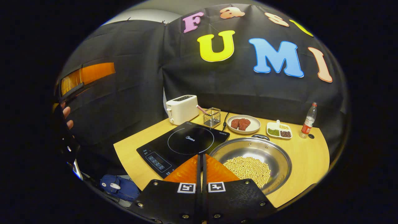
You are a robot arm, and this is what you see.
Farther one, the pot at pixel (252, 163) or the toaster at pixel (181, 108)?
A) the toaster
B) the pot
A
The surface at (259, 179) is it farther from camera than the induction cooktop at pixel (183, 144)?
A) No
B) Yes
A
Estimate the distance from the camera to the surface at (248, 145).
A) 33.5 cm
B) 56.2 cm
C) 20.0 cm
A
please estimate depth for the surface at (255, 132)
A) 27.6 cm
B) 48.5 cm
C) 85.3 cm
B
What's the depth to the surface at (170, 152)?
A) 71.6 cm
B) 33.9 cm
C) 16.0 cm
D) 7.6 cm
B
